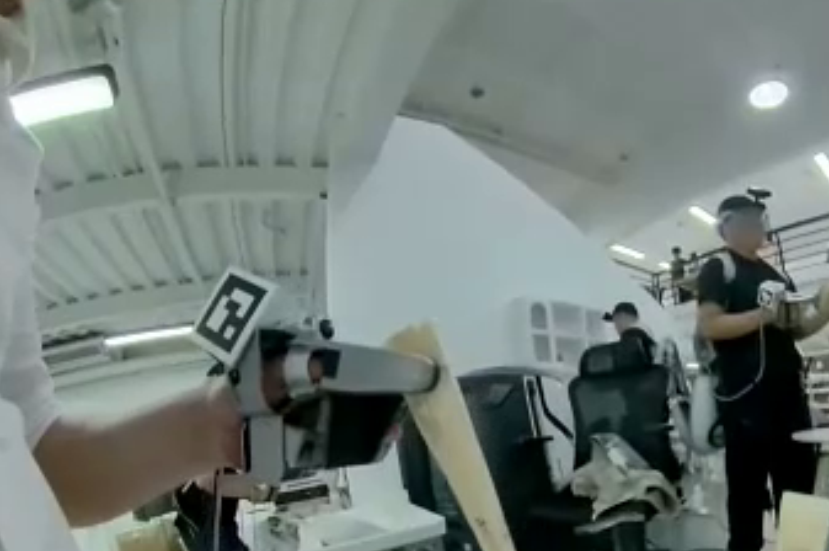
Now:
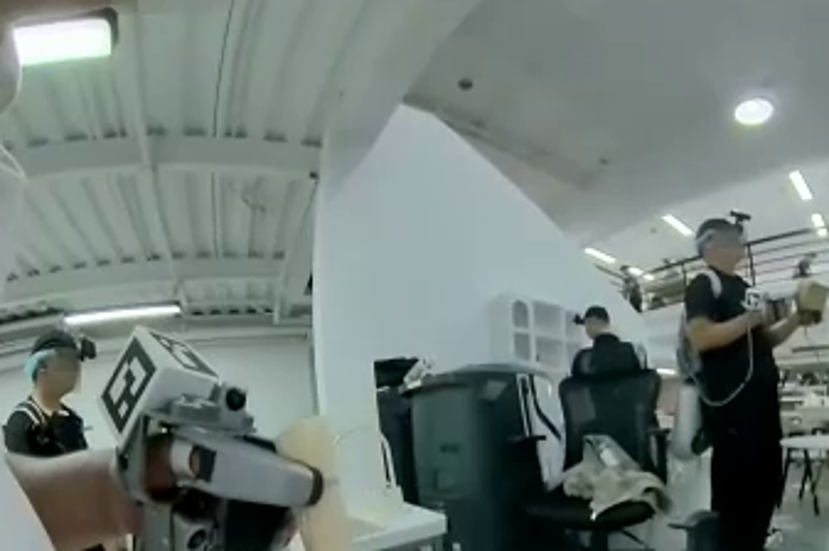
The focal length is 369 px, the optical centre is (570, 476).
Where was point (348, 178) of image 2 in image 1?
[354, 195]
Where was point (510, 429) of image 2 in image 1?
[517, 431]
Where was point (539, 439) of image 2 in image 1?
[548, 439]
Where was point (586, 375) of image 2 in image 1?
[592, 373]
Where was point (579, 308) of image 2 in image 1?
[607, 306]
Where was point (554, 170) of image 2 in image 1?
[574, 170]
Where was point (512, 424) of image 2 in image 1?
[520, 426]
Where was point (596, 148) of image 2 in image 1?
[614, 144]
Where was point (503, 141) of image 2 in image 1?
[520, 144]
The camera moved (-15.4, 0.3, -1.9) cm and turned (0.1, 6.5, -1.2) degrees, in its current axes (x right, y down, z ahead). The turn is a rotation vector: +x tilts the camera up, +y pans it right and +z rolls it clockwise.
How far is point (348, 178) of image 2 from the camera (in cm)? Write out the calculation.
Same point in image 1: (354, 195)
Lens distortion: too large to triangulate
Depth by eye ≈ 137.8 cm
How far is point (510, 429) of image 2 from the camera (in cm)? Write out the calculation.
Same point in image 1: (517, 431)
Lens distortion: small
Without the rotation = (517, 431) rotated by (-0.1, -6.5, 1.2) degrees = (474, 429)
Parallax in x = 474 − 510 = -36 px
Pixels from centre = 474 − 570 = -96 px
Depth = (focal length × move right − pixels from centre × move ahead) ÷ parallax = (369 × (-15.4) − (-96) × (-1.9)) ÷ (-36) = (-5682.6 − 182.4) ÷ (-36) = -5865 ÷ (-36) = 162.9 cm
